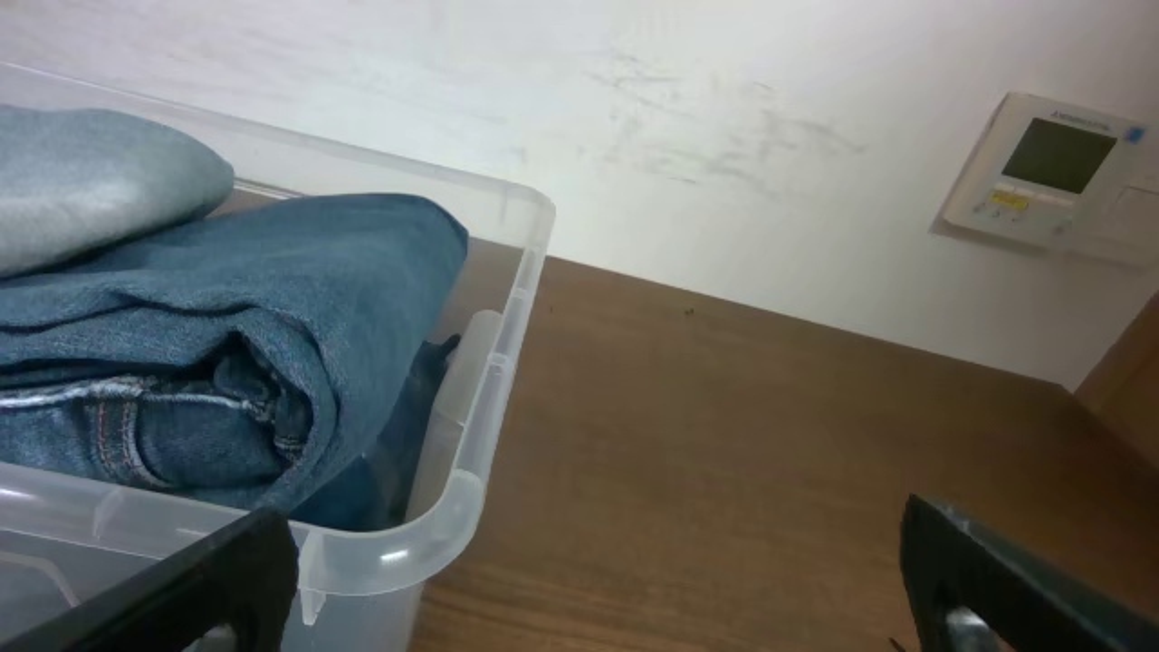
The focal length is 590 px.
The wall thermostat located at <1049, 172> is approximately 14.4 centimetres in width.
From where the picture was taken, the wall thermostat located at <1049, 172> is about 54.5 centimetres away.
